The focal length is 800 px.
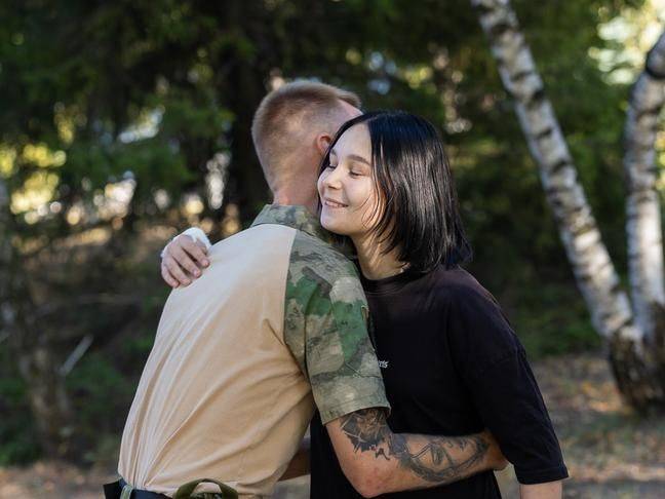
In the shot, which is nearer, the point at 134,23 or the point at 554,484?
the point at 554,484

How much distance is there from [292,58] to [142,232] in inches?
98.4

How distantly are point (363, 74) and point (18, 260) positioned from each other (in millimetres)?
3974

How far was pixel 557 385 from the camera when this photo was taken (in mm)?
9156

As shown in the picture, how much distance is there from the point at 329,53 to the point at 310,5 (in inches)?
21.5

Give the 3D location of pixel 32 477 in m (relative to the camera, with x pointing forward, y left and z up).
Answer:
(7.57, 2.83, -2.15)

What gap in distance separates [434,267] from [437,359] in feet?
0.80

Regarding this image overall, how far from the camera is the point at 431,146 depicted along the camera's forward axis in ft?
7.02

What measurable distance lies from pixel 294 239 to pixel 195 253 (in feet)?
1.17

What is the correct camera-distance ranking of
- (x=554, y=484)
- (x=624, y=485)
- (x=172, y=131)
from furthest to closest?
(x=172, y=131), (x=624, y=485), (x=554, y=484)

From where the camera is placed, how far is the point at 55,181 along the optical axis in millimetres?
8484

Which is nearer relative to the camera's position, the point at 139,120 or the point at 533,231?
the point at 139,120

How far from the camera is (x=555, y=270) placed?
12398mm

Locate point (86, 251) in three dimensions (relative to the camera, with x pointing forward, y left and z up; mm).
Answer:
(9391, 2872, -18)

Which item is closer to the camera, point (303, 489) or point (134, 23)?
point (303, 489)

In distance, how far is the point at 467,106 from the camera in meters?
9.42

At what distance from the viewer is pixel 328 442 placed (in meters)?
2.32

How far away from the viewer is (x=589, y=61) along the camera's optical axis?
937cm

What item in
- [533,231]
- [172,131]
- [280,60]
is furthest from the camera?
[533,231]

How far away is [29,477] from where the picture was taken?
7570 mm

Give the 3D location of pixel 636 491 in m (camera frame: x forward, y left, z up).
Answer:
(5.51, -2.09, -1.66)

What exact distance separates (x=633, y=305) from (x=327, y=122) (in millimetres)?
4875

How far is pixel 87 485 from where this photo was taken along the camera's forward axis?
7.22 metres
